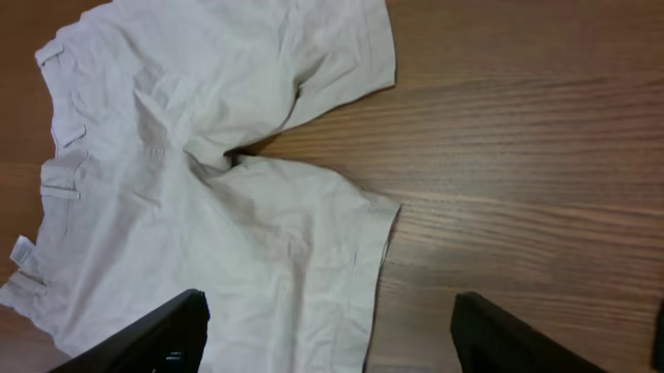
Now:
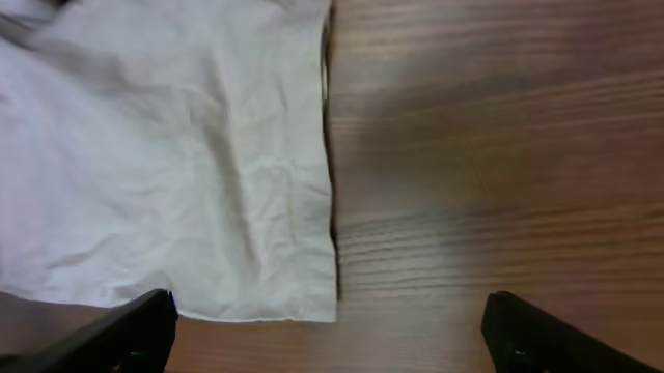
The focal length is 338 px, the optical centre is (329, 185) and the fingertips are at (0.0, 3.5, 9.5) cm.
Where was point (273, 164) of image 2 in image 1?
[332, 299]
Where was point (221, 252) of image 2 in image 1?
[271, 361]
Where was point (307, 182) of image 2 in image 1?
[354, 320]
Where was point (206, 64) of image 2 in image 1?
[307, 221]
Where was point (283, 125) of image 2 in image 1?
[349, 275]
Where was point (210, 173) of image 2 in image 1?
[285, 294]
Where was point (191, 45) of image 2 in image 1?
[302, 207]
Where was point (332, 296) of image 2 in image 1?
out of view
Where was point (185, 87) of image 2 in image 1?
[289, 231]
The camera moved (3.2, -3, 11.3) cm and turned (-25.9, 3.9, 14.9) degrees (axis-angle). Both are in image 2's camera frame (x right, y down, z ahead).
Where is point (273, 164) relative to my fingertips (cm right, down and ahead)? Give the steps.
Match in image 1: (332, 299)
Lens distortion: small
Corrected for the turn = (332, 299) rotated by (25.9, -3.9, -14.9) degrees = (318, 142)
Shift in x = 318 - 273 = 45 px
Pixels from centre = 318 - 329 = -11 px
Depth = (focal length * move right - pixels from centre * move ahead) / shift = (338 * 3.2 - (-11) * 11.3) / 45 = (1081.6 - (-124.3)) / 45 = 1205.9 / 45 = 26.8 cm
Right of the camera = (x - centre x) * depth / focal length = (273 - 329) * 26.8 / 338 = -4.4 cm
Down from the camera = (y - centre y) * depth / focal length = (164 - 185) * 26.8 / 338 = -1.7 cm
Offset = (right, down, depth) - fingertips = (-4.4, -1.7, 26.8) - (0.0, 3.5, 9.5) = (-4.4, -5.2, 17.3) cm
Between the fingers? no
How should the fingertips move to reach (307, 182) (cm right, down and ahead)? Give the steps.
Match in image 1: (354, 320)
Lens distortion: small
Corrected for the turn = (354, 320) rotated by (25.9, -3.9, -14.9) degrees = (342, 155)
Shift in x = 342 - 307 = 35 px
Pixels from centre = 342 - 329 = 13 px
Depth = (focal length * move right - pixels from centre * move ahead) / shift = (338 * 3.2 - 13 * 11.3) / 35 = (1081.6 - 146.9) / 35 = 934.7 / 35 = 26.7 cm
Right of the camera = (x - centre x) * depth / focal length = (307 - 329) * 26.7 / 338 = -1.7 cm
Down from the camera = (y - centre y) * depth / focal length = (182 - 185) * 26.7 / 338 = -0.2 cm
Offset = (right, down, depth) - fingertips = (-1.7, -0.2, 26.7) - (0.0, 3.5, 9.5) = (-1.7, -3.7, 17.2) cm
Between the fingers? no
